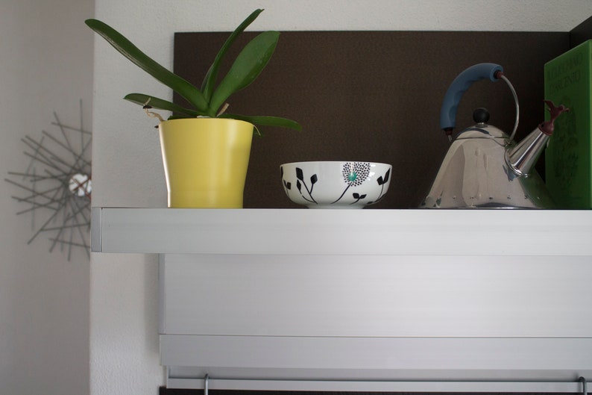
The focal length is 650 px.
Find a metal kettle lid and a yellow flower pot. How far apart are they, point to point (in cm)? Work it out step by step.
Metal kettle lid: at (481, 128), depth ≈ 104.9 cm
Yellow flower pot: at (206, 161), depth ≈ 98.1 cm
Offset in the image plane ≈ 43.6 cm
Depth offset = 104.9 − 98.1 = 6.8 cm
Distance = √(offset in the image plane² + depth offset²) = √(43.6² + 6.8²) = 44.1 cm
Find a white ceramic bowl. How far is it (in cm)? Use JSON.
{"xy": [336, 184], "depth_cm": 96.7}
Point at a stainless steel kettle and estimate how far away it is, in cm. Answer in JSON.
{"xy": [488, 155], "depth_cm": 101.0}
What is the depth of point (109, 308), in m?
1.253
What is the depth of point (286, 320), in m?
1.153
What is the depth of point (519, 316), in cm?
113.5
